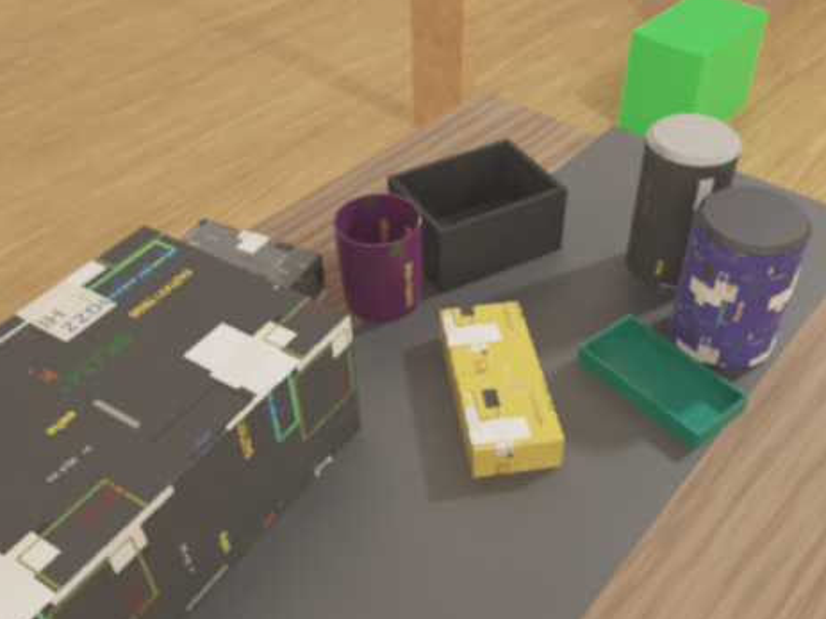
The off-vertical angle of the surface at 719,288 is 0°.
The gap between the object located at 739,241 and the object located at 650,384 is 10 millimetres.
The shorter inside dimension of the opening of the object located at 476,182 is 77 millimetres.
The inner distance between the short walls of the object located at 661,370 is 102 millimetres.
